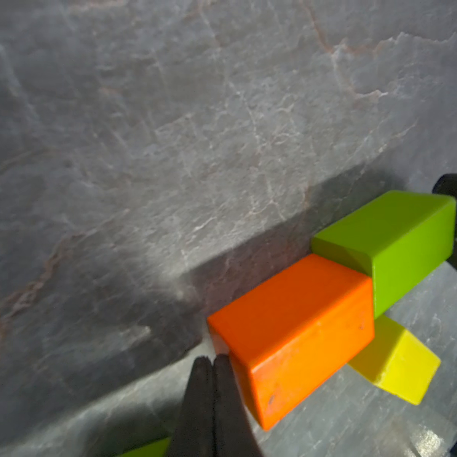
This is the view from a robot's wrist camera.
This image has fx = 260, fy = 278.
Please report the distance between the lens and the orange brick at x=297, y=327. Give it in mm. 86 mm
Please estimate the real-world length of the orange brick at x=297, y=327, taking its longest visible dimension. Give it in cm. 5.9 cm
